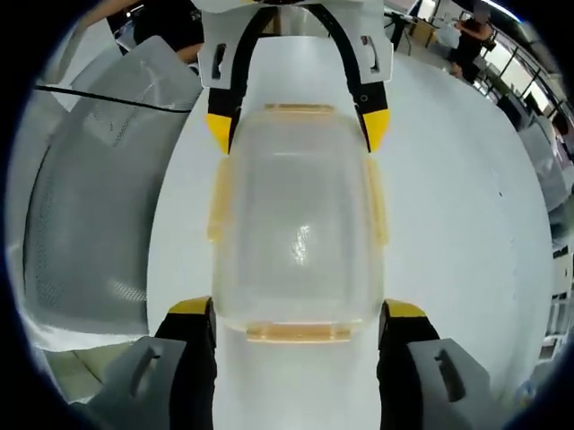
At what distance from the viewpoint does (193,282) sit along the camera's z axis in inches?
6.85

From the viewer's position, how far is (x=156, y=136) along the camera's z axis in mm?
221

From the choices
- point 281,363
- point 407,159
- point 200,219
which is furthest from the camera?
point 407,159

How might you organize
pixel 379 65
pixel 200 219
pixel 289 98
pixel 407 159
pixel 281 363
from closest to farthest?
pixel 379 65 → pixel 281 363 → pixel 200 219 → pixel 407 159 → pixel 289 98

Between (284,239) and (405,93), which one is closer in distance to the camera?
(284,239)

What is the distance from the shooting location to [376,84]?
3.68 inches

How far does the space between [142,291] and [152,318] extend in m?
0.046

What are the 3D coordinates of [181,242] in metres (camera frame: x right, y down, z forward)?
(-0.128, 0.028, 0.187)

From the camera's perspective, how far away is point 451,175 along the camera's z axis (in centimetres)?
21.4

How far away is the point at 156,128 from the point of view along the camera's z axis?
218 mm

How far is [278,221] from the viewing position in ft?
0.587

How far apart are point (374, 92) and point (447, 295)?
9.23 inches

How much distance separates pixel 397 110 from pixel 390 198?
7.08 inches

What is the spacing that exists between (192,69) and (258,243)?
375mm

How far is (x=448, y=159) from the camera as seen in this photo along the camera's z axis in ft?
0.731

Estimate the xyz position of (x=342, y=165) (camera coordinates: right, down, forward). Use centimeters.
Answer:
(5.0, -5.5, 19.1)

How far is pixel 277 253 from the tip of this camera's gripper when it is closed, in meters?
0.055

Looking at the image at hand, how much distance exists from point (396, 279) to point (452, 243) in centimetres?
10.3

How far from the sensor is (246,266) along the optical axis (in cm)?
16.5

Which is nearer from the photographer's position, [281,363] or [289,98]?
[281,363]

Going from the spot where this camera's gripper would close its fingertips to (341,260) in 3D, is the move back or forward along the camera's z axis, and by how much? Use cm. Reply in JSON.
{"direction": "forward", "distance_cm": 3.8}

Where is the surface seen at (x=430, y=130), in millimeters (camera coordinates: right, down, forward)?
(237, -153, 241)

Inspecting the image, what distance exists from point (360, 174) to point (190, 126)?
0.844 ft

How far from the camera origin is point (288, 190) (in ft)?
0.616

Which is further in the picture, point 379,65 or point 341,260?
point 341,260

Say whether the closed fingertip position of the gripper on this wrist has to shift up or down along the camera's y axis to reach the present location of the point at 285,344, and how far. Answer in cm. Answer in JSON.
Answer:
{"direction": "down", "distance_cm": 6.9}

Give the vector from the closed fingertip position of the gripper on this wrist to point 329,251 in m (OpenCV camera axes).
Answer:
(0.021, -0.025, 0.042)
